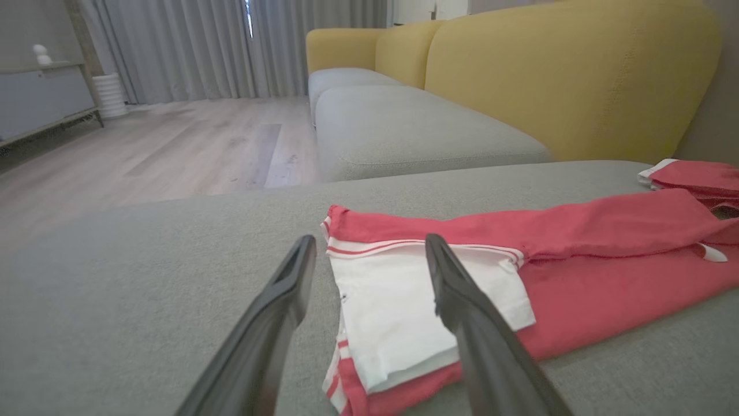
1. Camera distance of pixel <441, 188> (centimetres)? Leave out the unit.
38.2
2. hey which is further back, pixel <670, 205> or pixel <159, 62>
pixel <159, 62>
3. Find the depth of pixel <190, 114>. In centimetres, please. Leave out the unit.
251.9
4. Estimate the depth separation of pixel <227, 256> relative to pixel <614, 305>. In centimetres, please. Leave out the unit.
6.2
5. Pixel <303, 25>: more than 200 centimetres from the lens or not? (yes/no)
yes
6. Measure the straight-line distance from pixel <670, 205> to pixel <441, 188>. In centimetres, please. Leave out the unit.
25.1
